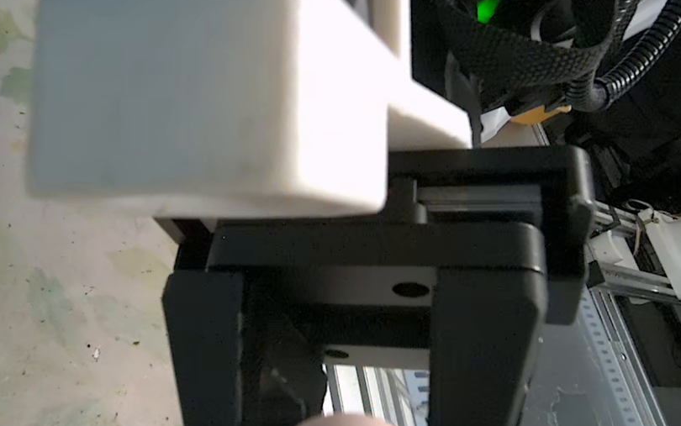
**Question:** 0.19 meters — is the surface at (18,367) closer than that to the camera?
A: No
B: Yes
**Answer:** A

**Question:** How far away from the viewer does the surface at (275,361) sit?
A: 0.132 meters
B: 0.092 meters
C: 0.188 meters
**Answer:** A

**Question:** For this image, determine the depth of the surface at (258,322).
A: 0.429 meters
B: 0.233 meters
C: 0.792 meters
D: 0.126 meters
**Answer:** D

**Question:** The surface at (258,322) and the surface at (482,374): distance?
A: 0.100 meters
B: 0.205 meters
C: 0.049 meters
**Answer:** C

